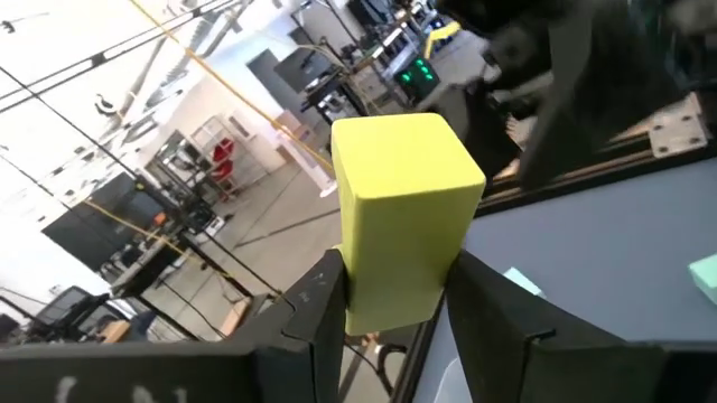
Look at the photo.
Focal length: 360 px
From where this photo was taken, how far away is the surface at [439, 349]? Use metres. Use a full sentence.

In camera coordinates, the surface at [439, 349] has a depth of 0.47 m.

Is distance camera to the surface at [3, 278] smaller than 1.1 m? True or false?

False

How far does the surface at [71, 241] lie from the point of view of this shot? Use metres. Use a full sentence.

The estimated depth of the surface at [71, 241] from the camera is 2.11 m.

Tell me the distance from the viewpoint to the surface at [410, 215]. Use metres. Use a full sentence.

In camera coordinates, the surface at [410, 215] has a depth of 0.08 m.

